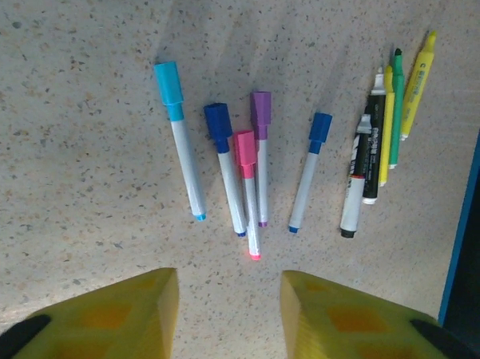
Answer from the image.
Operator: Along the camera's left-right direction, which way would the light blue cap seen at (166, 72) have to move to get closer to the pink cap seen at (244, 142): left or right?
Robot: Right
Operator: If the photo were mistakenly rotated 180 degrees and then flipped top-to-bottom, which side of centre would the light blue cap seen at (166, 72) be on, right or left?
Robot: Right
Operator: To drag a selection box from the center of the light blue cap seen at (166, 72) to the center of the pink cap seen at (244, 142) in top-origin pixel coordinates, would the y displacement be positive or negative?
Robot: Positive
